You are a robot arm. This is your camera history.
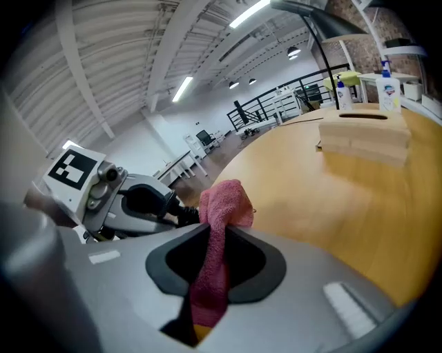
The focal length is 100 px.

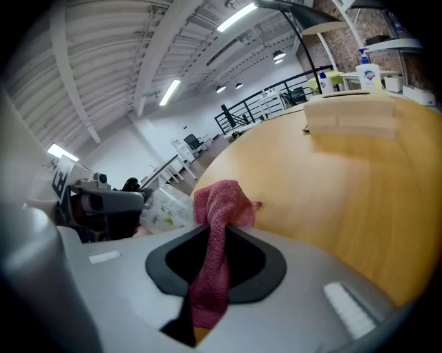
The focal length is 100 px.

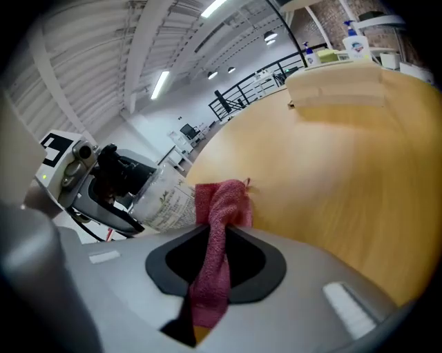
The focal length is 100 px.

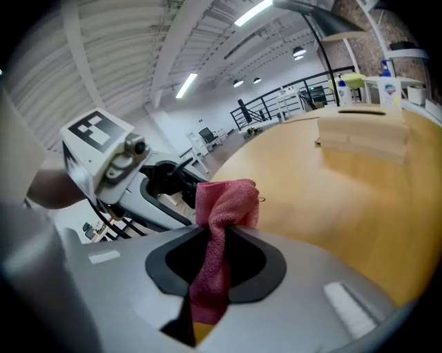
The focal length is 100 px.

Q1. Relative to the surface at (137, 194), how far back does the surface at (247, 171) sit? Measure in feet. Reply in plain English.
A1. Around 0.8 feet deeper.

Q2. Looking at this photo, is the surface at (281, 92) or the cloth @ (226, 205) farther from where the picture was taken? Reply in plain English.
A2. the surface at (281, 92)

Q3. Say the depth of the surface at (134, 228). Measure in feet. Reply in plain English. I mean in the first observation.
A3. 0.3 feet, roughly.

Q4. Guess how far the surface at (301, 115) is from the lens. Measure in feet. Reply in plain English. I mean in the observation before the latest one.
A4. Depth: 0.6 feet.

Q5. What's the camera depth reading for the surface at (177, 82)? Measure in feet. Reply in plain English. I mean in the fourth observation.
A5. It's about 9.2 feet away.

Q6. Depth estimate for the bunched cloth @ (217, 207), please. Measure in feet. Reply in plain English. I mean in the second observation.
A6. I'd estimate 0.3 feet.

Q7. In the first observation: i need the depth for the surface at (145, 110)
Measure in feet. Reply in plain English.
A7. 9.8 feet or so.

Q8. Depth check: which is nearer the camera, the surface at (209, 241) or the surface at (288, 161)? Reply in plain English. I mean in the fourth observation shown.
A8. the surface at (209, 241)

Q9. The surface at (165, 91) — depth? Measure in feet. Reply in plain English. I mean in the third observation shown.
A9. Its depth is about 11.4 feet.

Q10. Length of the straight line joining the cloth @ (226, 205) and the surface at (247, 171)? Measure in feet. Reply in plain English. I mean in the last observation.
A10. Just about 0.9 feet.

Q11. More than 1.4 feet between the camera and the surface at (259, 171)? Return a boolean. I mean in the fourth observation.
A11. False

